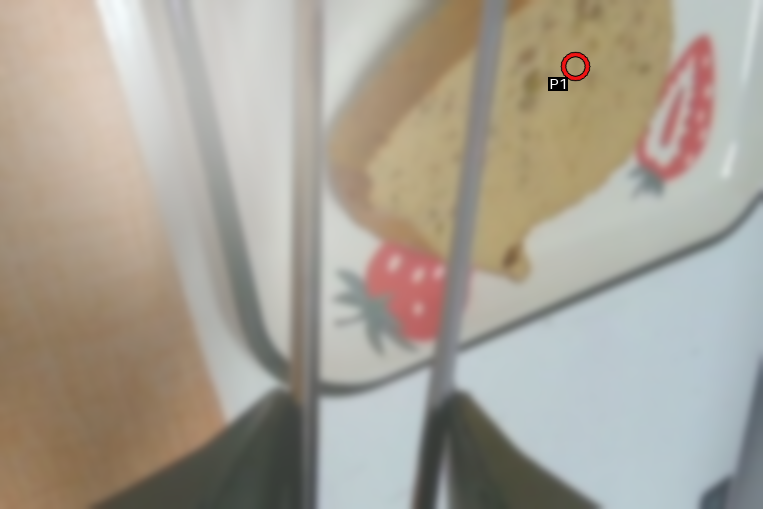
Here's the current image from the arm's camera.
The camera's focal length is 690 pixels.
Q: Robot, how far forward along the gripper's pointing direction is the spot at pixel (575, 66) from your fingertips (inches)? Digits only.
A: 5
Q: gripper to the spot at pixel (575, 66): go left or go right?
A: right
